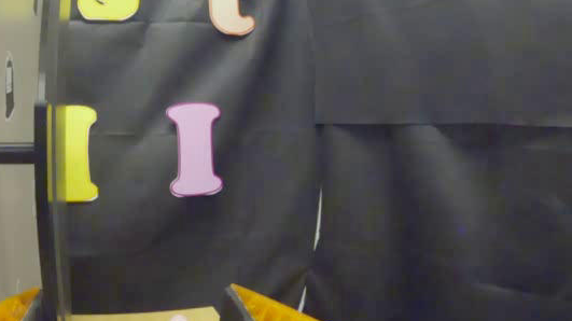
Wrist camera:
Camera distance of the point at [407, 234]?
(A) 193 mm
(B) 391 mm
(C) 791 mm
(C) 791 mm
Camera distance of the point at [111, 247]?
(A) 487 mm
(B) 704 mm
(B) 704 mm
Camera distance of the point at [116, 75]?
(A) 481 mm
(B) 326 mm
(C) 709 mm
(C) 709 mm
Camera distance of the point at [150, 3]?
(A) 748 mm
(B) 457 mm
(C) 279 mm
(A) 748 mm
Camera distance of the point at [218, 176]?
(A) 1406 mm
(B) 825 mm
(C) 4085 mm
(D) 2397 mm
(B) 825 mm
